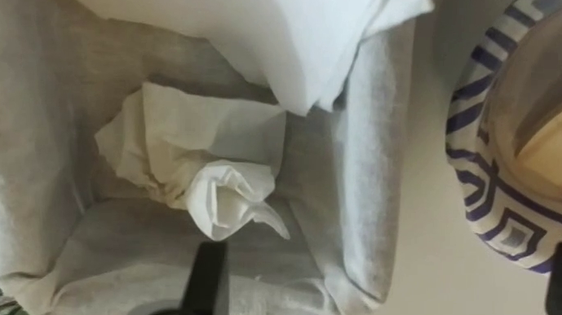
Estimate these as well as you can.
### Of the point at (412, 297) and the point at (287, 54), which has the smaller depth?
the point at (287, 54)

### Find the depth of the point at (58, 94). Report lengths in centimetres.
24.1 cm

### Next: depth of the point at (480, 202) minus depth of the point at (235, 169). Report lengths in centimetres.
3.9 cm

